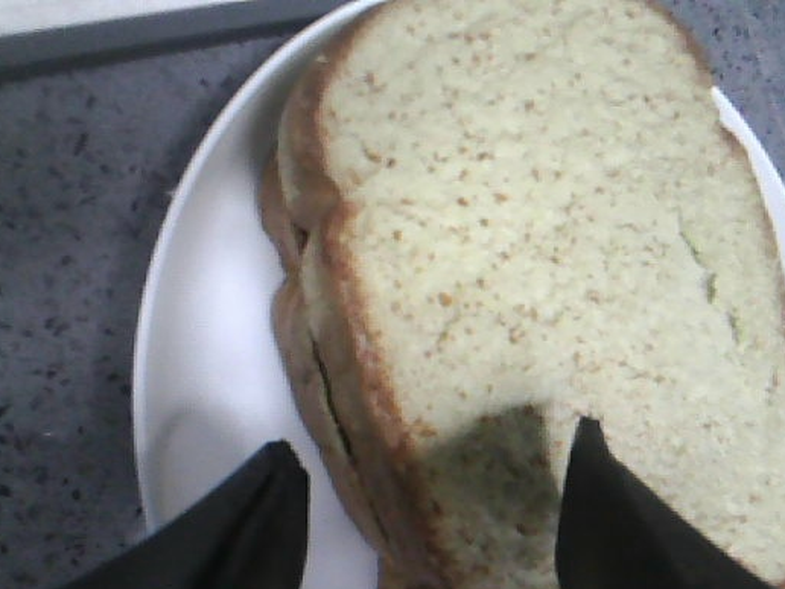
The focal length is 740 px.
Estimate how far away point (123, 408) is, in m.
0.14
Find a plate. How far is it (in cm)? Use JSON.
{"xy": [213, 399], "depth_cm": 14.2}
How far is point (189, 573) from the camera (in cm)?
7.8
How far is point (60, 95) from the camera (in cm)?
13.8
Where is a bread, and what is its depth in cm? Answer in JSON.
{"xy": [534, 247], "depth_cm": 14.0}
